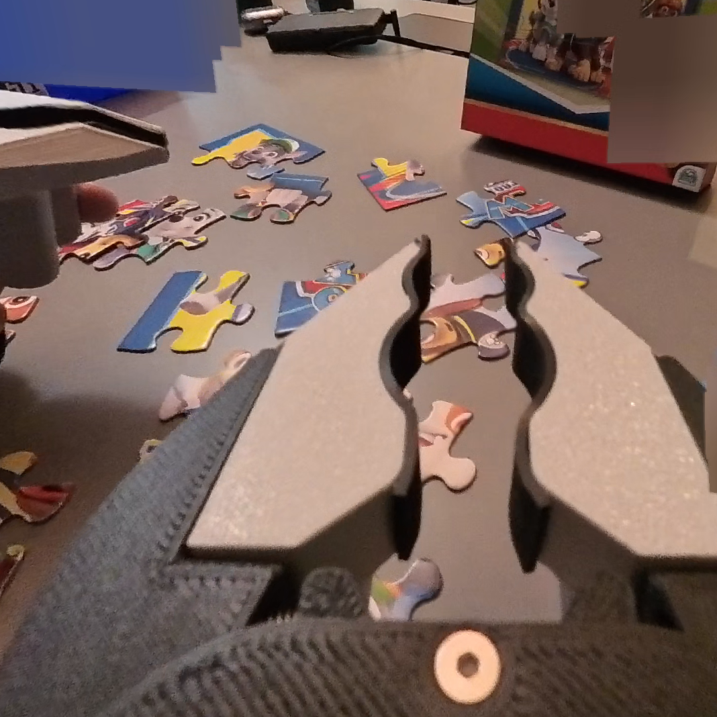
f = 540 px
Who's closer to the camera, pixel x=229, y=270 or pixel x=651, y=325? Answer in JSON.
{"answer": "pixel x=651, y=325"}
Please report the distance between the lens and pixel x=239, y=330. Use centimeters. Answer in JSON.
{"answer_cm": 28.7}
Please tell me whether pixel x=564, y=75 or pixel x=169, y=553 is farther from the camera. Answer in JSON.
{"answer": "pixel x=564, y=75"}
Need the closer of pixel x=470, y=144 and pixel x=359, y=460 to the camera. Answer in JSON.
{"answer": "pixel x=359, y=460"}
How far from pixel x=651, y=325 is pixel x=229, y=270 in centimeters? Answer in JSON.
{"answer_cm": 23.1}
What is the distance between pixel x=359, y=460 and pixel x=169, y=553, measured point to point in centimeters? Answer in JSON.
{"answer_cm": 2.4}
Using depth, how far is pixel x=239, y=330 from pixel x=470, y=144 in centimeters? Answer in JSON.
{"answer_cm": 23.3}
